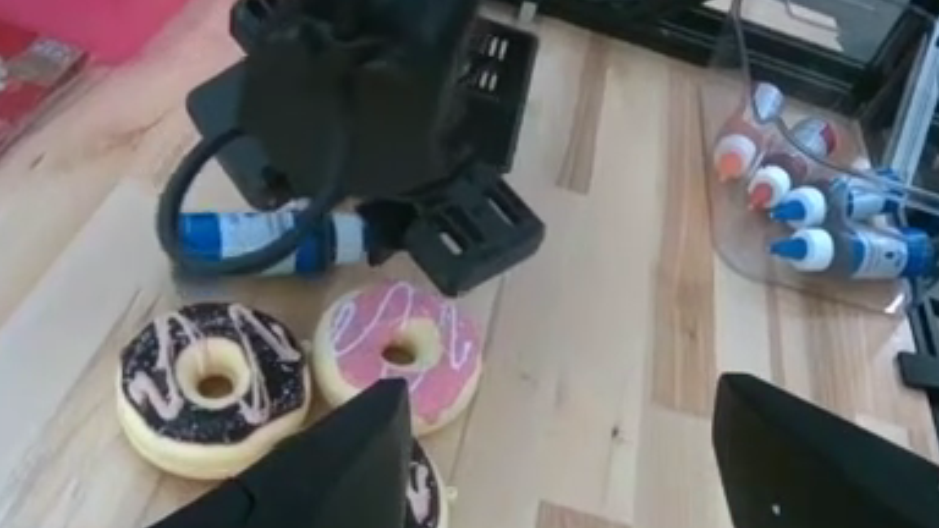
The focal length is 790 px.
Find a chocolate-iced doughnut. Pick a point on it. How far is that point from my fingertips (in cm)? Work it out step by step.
Where the fingertips would meet: at (574, 407), depth ≈ 11.0 cm
Chocolate-iced doughnut: at (211, 382), depth ≈ 35.0 cm
Forward = object depth − fingertip depth = 35.0 − 11.0 = 24.0 cm
Right of the fingertips ≈ -13.9 cm
Down from the fingertips ≈ 3.1 cm
Total distance = √(forward² + right² + down²) = √(24.0² + (-13.9)² + 3.1²) = 27.9 cm
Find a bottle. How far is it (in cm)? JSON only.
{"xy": [864, 253], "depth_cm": 51.5}
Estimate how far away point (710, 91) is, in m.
0.635
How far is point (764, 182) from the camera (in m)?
0.536
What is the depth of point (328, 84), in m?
0.228
